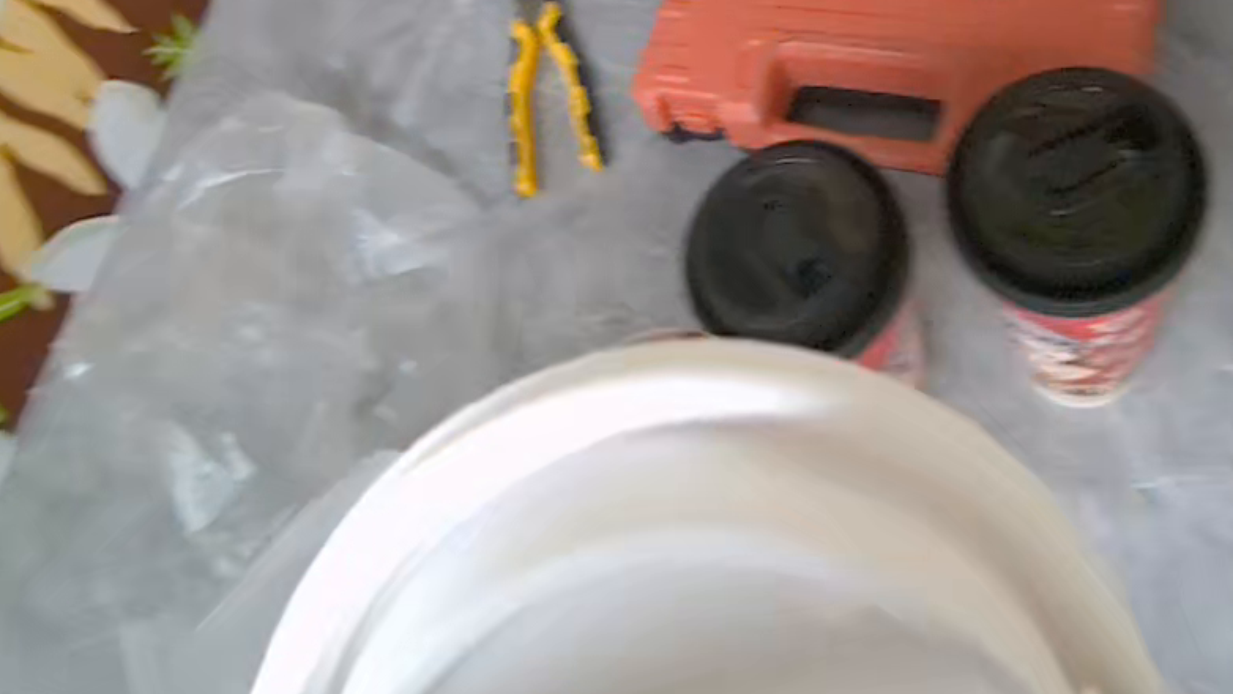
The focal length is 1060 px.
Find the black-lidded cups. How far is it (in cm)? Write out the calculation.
Pixel: (801, 245)
Endpoints: (693, 219), (911, 274)
Size in the image = sqrt((911 - 693)**2 + (274 - 219)**2) = 225 px
Actual size ~ 8.5 cm
Depth = focal length * actual size / size in the image = 1060 * 8.5 / 225 = 40.0 cm
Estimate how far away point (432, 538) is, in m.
0.092
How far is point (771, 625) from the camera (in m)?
0.082
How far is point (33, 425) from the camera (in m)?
0.744
